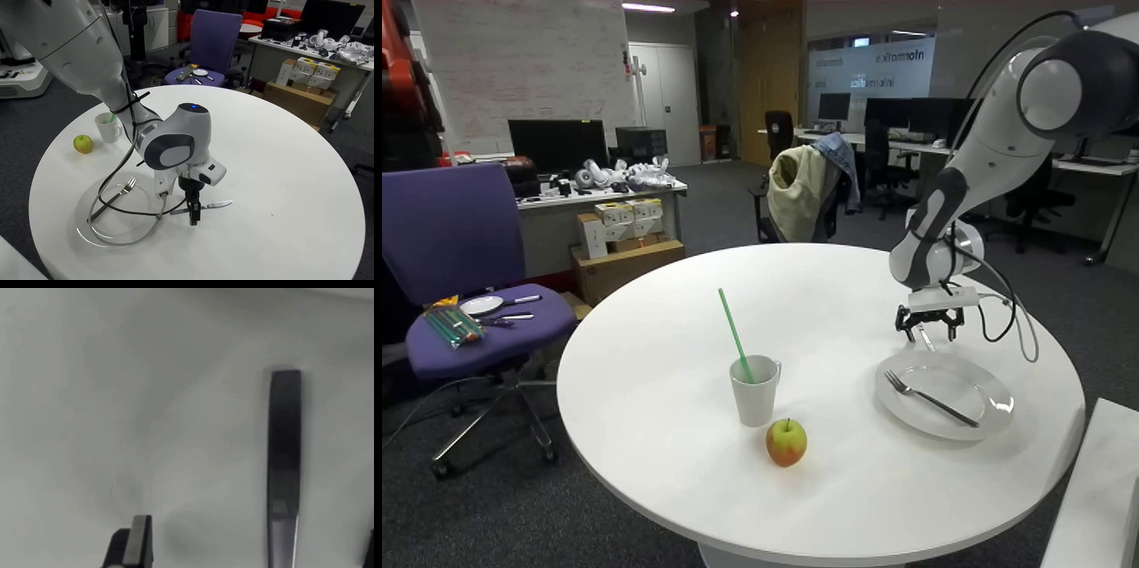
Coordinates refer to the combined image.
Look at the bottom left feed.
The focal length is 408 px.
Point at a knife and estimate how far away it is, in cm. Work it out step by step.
Pixel: (283, 491)
Edge pixels: (266, 496), (299, 497)
Span in the image = √((299 - 266)² + (497 - 496)²) = 33 px
Real span ≈ 1.2 cm
Distance from the camera = focal length × real span / span in the image = 408 × 1.2 / 33 = 14.8 cm
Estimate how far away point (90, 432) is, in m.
0.156
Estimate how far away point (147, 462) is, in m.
0.156
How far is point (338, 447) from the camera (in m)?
0.141
